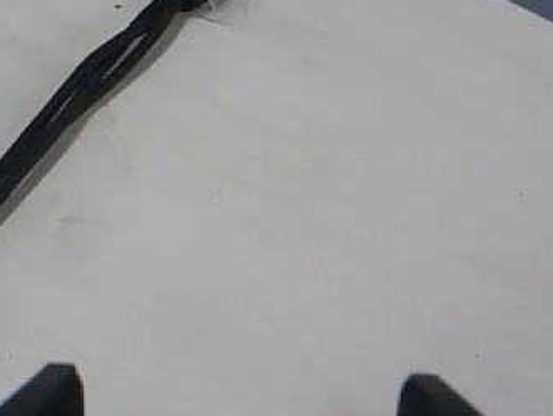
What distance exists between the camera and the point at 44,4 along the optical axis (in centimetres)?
43.2

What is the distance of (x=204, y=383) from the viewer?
0.336 meters

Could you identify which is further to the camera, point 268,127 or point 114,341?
point 268,127

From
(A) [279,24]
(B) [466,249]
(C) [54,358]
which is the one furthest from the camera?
(A) [279,24]

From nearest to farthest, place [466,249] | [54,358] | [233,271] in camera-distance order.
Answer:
1. [54,358]
2. [233,271]
3. [466,249]

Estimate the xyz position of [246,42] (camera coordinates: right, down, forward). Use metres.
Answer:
(-0.016, -0.089, 0.446)

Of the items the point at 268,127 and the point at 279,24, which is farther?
the point at 279,24

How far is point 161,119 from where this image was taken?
406 mm

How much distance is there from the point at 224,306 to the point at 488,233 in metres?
0.139

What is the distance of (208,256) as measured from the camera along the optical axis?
1.212 feet

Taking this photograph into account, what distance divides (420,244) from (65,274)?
0.166m

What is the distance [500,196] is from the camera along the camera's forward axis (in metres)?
0.423

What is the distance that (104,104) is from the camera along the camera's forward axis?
404mm

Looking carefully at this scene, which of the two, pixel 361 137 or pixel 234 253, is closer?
pixel 234 253

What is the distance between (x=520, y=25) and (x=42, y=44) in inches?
10.80

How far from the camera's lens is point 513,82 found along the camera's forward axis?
18.49 inches

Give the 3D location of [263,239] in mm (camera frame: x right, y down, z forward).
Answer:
(-6, 15, 380)

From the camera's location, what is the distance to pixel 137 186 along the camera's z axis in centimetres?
38.2

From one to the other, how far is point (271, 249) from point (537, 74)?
0.659 ft

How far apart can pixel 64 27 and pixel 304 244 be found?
171mm

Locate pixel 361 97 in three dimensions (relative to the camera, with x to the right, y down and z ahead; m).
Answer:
(0.045, -0.058, 0.441)

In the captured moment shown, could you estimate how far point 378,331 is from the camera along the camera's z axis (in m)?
0.367

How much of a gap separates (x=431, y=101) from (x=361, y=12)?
69mm
